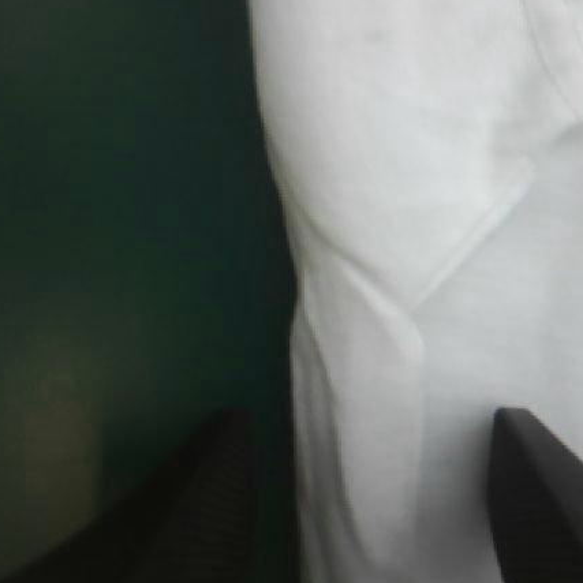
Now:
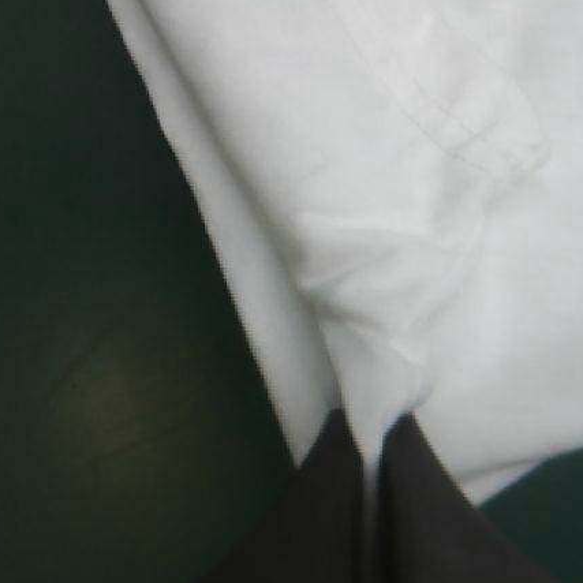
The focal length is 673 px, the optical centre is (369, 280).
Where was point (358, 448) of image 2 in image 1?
on the gripper
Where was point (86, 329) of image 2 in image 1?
out of view
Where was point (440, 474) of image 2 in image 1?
on the gripper
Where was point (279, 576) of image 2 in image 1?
on the gripper
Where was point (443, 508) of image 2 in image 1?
on the gripper
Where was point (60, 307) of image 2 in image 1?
out of view
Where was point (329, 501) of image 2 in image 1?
on the gripper
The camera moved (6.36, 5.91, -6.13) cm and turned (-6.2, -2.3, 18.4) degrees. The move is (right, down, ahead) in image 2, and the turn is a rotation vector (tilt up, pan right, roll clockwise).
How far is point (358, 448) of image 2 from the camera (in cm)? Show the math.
Match in image 1: it moves with the camera, so can't triangulate
Estimated depth ≈ 10.1 cm
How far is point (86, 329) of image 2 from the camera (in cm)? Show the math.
Match in image 1: out of view, so can't triangulate
Estimated depth ≈ 19.2 cm
